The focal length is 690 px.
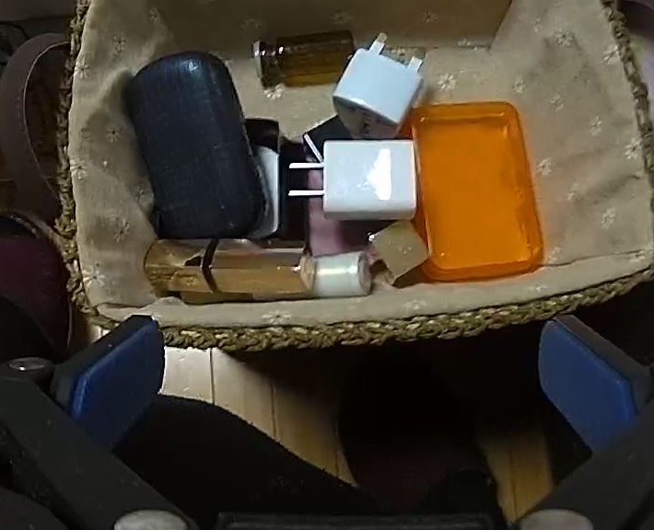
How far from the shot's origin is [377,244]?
0.987ft

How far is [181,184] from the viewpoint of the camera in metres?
0.290

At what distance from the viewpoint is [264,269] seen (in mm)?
279

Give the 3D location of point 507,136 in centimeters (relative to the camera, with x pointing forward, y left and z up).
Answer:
(33.7, -9.2, 6.4)

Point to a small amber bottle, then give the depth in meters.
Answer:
[305, 53], 0.339 meters

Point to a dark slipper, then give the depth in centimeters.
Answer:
(8, 293), 39.6 centimeters

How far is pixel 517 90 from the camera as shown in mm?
336

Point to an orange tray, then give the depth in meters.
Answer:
(473, 191), 0.332 meters

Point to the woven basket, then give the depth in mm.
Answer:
(358, 329), 241 mm

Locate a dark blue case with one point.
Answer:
[192,145]

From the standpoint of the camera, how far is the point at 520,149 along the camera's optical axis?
1.088 ft

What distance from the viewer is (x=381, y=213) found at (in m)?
0.286

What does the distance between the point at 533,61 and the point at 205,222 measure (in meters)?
0.176

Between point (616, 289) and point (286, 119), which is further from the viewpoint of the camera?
point (286, 119)

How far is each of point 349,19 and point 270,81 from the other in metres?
0.052

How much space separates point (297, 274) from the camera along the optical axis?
0.278 m

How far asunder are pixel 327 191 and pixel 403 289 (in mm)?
61

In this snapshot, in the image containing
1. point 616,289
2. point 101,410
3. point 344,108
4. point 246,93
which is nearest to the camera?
point 101,410

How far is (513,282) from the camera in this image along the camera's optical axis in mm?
292

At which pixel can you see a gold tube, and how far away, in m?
(239, 270), 0.279 m

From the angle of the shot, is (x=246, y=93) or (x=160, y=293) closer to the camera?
(x=160, y=293)

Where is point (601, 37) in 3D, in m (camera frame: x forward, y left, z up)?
(0.269, -0.119, 0.097)

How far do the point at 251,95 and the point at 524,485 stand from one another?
1.199 feet
